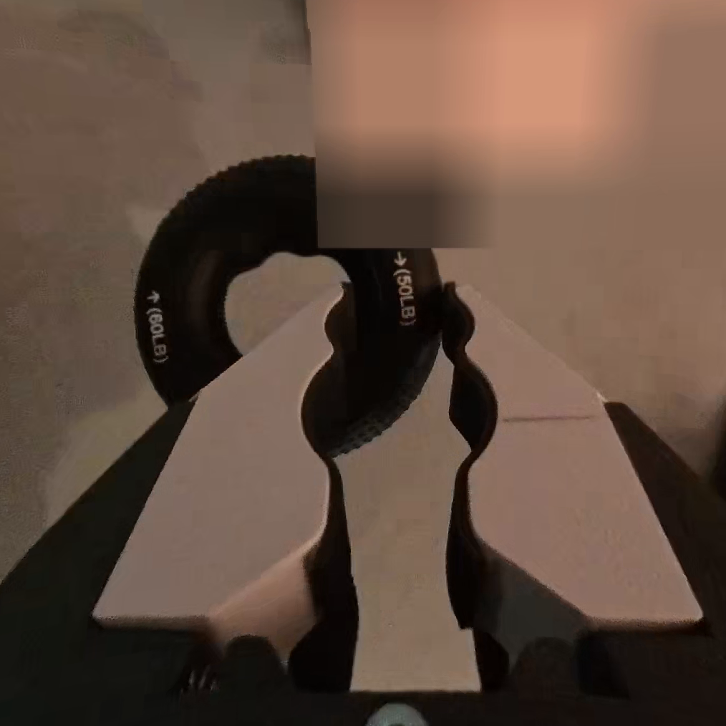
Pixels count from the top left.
In this image, the depth of point 137,65 is roughly 11.3 inches.
From the viewpoint of this photo, point 389,271 is 5.3 inches away.
In this image, the depth of point 706,679 is roughly 2.2 inches.
Between point 81,425 and point 216,681, the greater distance from the camera belongs to point 81,425.
The z-distance from the camera to point 674,569 is 2.6 inches.
The camera is separated from point 25,656 by 2.5 inches.
